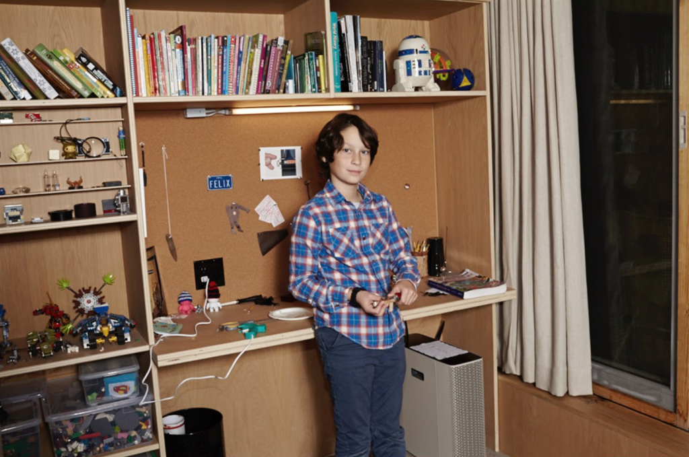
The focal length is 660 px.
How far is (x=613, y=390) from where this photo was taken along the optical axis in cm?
242

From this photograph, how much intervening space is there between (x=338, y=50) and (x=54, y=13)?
3.14ft

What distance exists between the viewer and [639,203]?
2289mm

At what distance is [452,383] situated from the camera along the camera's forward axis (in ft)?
7.97

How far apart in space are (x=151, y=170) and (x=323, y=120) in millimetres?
719

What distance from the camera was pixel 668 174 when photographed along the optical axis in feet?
7.12

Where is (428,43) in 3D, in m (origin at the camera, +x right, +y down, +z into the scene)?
(0.35, -0.78, 2.77)

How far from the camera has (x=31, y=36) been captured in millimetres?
2154

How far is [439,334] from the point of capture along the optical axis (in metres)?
2.95

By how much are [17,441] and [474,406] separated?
157 centimetres

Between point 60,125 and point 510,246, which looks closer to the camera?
point 60,125

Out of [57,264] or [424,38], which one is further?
[424,38]

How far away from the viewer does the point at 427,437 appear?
2594mm

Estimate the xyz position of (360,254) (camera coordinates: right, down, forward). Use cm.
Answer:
(5, 8, 216)

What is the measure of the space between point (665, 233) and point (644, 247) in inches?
3.8

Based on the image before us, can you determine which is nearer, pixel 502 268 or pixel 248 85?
pixel 248 85

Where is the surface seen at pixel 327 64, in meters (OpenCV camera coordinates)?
(-0.06, -0.57, 2.28)

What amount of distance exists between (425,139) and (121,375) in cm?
159

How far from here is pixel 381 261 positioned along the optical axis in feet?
7.22

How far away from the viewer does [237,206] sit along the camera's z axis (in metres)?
2.56

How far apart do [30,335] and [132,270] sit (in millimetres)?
363
